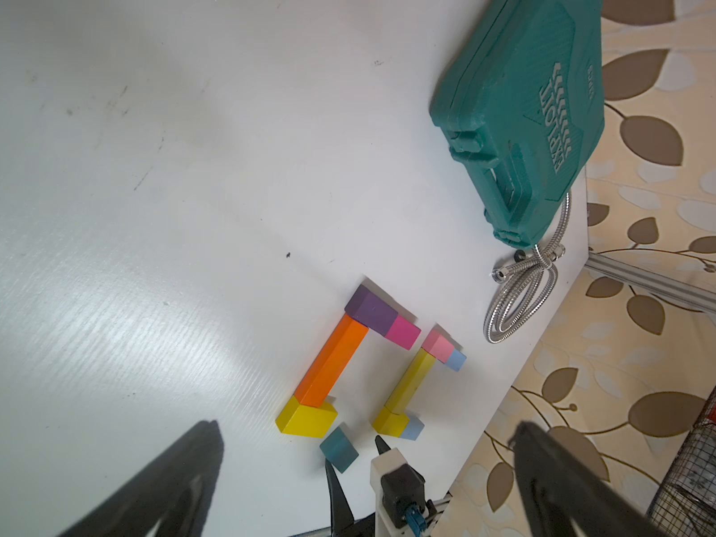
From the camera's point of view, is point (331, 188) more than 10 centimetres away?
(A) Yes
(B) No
(A)
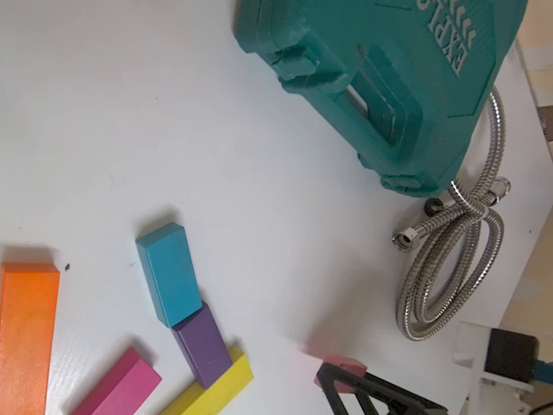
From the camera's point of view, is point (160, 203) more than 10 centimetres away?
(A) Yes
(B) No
(A)
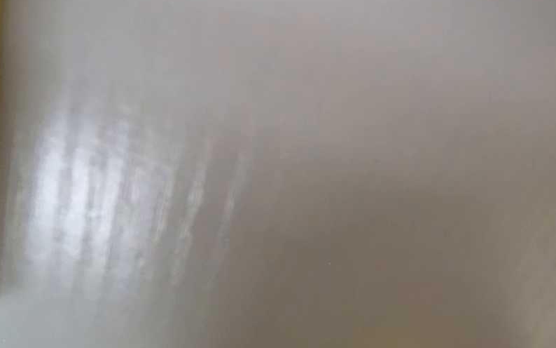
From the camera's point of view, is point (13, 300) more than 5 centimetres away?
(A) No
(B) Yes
(B)
